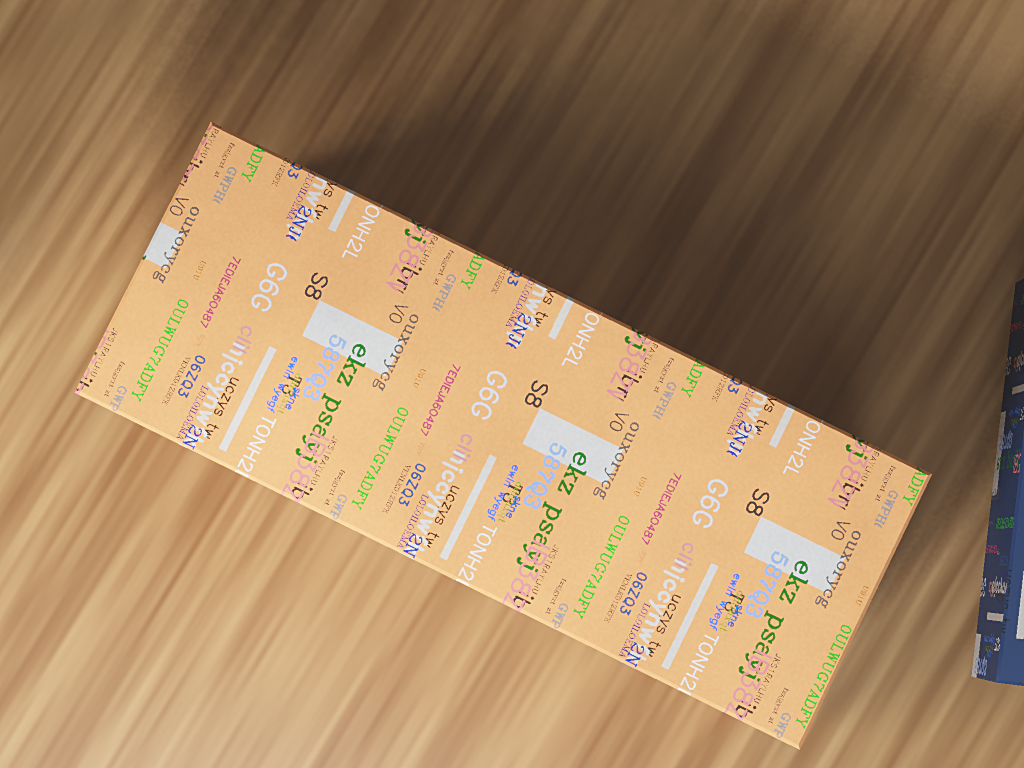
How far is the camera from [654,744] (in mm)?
668

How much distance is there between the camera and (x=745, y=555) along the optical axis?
1.883 feet

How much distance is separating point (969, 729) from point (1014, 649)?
0.041m

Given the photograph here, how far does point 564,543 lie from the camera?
57.4cm

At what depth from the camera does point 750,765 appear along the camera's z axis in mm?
668

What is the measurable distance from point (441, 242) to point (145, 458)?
132mm

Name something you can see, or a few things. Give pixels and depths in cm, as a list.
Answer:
- box [504,434]: 57.5 cm

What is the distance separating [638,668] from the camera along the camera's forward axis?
0.573 m

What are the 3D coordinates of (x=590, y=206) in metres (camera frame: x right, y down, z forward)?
(0.020, -0.045, 0.677)

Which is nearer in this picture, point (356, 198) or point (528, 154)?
point (356, 198)

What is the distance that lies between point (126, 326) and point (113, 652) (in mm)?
124

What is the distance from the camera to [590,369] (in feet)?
1.891

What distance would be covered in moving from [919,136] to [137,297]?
21.6cm

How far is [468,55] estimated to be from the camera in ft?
2.229

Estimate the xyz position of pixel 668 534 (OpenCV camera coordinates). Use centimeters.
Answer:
(3.4, 3.3, 57.4)

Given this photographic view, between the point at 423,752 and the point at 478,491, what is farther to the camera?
the point at 423,752

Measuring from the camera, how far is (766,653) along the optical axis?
0.572 m
